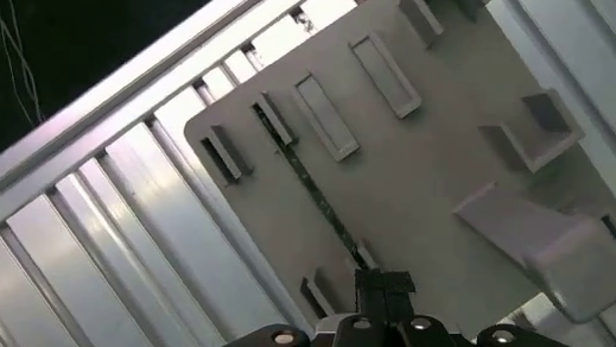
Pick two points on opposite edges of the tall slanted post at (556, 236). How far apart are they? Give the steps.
True size ≈ 2.8 cm
Endpoints: (524, 271), (576, 215)
Apparent size = √((576 − 524)² + (271 − 215)²) = 76 px
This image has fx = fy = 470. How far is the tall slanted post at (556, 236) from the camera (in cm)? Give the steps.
Distance = focal length × true size / apparent size = 470 × 2.8 / 76 = 17.3 cm
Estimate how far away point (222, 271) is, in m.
0.306
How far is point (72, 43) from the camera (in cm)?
114.0
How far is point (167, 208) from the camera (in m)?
0.307
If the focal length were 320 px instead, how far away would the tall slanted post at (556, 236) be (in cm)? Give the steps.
Distance = focal length × true size / apparent size = 320 × 2.8 / 76 = 11.8 cm
